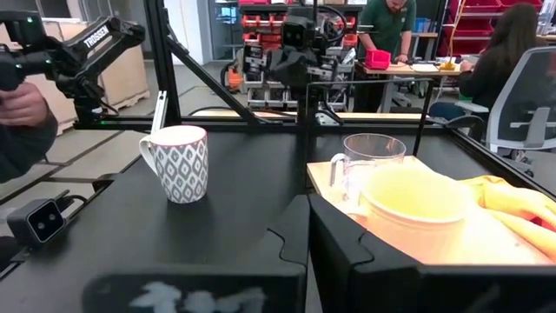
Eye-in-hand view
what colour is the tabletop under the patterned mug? Black or very dark grey
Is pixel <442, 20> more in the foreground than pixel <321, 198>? no
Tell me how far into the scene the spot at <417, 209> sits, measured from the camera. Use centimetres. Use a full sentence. From the viewpoint of this photo, the spot at <417, 209> is 25.3 cm away.
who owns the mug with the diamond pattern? Can't tell from the photo
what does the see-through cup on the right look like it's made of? It looks like clear glass or clear plastic.
